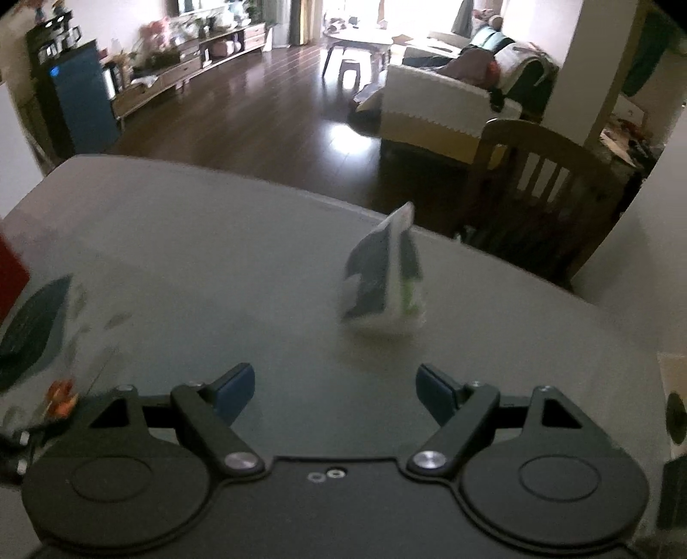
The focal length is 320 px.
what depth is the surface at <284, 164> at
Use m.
It's roughly 1.710 m from the lens.
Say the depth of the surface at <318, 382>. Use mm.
The camera is 254 mm from the surface at <318, 382>.
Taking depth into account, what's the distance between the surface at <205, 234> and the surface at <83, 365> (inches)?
Close to 7.8 in.
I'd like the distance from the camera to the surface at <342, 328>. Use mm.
Maybe 283 mm.
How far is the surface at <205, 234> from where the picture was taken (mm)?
About 337 mm from the camera.
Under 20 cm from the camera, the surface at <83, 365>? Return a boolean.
False
